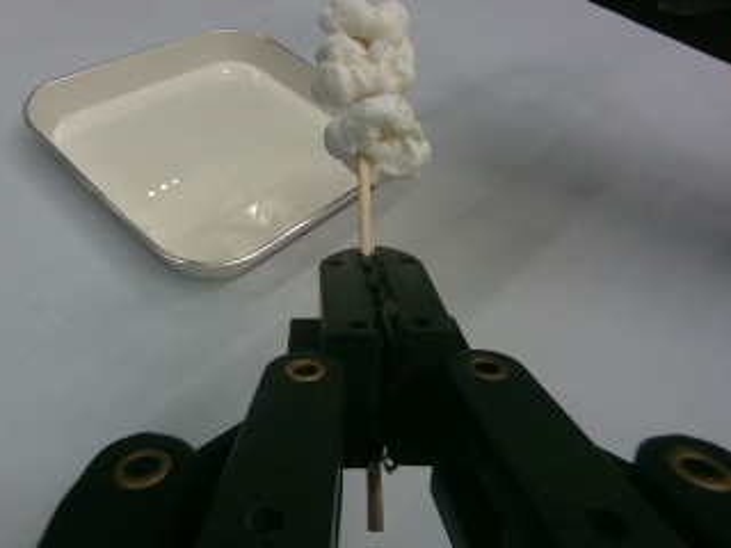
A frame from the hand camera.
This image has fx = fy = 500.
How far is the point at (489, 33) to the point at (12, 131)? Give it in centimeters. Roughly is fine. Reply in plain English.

Roughly 35 cm in a straight line.

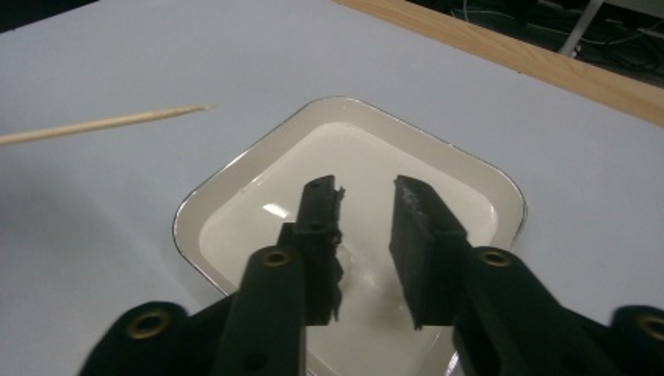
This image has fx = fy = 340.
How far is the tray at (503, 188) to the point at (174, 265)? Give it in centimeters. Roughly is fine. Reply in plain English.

Roughly 19 cm in a straight line.

